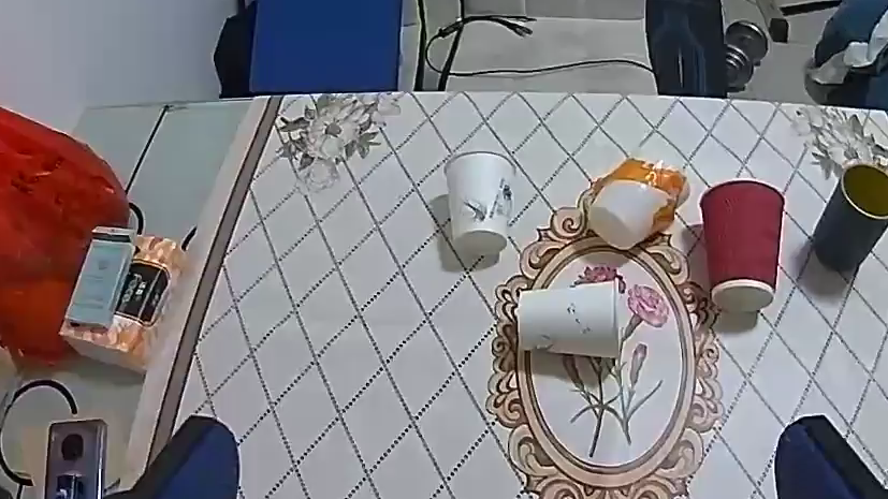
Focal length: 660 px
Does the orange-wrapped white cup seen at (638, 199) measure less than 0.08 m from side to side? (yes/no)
no
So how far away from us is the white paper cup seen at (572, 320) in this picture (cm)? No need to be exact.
55 cm
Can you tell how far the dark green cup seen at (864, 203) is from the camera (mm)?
590 mm
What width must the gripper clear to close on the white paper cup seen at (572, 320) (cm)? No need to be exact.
6 cm
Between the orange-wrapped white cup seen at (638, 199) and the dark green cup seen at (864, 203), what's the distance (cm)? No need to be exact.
24 cm
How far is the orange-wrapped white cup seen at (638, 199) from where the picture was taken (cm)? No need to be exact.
62 cm
